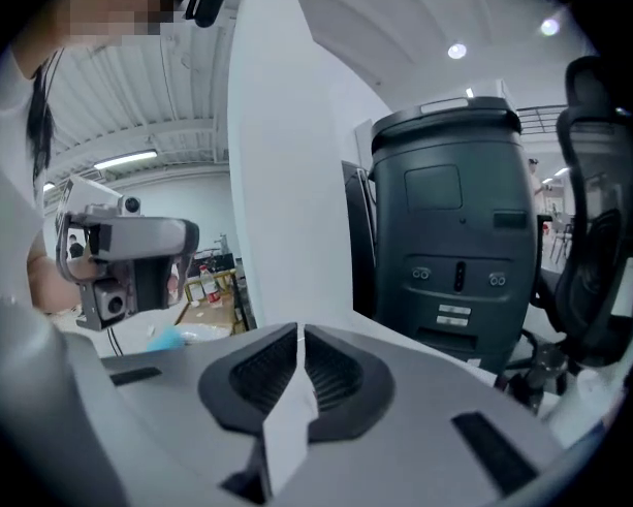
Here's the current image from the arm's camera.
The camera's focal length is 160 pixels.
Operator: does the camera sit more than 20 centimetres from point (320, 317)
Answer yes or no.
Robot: Yes.
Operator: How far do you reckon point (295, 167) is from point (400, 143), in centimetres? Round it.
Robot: Close to 35 centimetres.
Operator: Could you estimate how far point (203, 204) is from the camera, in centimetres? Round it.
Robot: 297 centimetres or so.
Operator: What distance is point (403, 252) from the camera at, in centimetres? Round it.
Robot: It's about 46 centimetres away.
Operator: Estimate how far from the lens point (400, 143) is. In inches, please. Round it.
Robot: Around 15 inches.
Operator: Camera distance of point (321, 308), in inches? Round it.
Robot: Close to 14 inches.
